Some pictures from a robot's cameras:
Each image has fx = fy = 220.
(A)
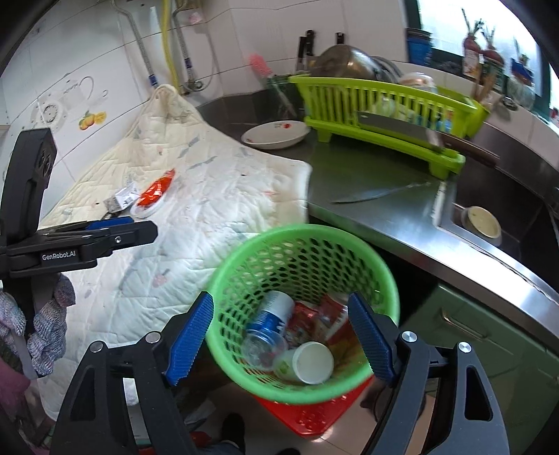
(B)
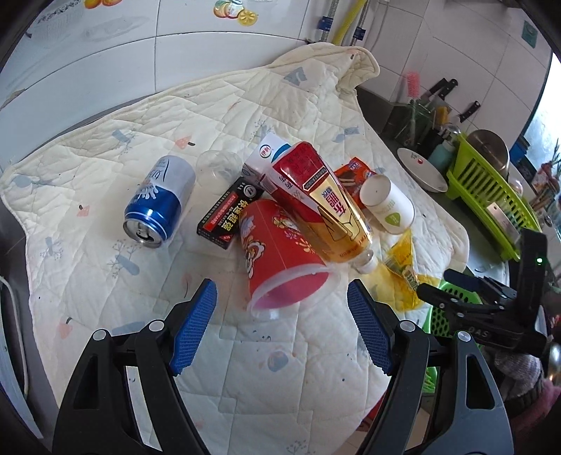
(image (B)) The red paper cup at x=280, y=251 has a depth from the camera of 18cm.
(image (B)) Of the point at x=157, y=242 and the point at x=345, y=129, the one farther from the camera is the point at x=345, y=129.
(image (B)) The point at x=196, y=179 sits 31cm from the camera.
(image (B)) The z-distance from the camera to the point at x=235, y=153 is 36cm.
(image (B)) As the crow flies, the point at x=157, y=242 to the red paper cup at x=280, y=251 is 15cm.
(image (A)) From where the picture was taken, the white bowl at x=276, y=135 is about 56cm away.
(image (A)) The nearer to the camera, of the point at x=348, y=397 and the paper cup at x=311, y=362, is the paper cup at x=311, y=362.
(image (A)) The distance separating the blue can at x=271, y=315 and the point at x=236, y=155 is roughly 37cm.
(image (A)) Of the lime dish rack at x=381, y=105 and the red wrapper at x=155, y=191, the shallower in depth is the lime dish rack.
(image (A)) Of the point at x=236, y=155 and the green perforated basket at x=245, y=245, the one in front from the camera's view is the green perforated basket at x=245, y=245.
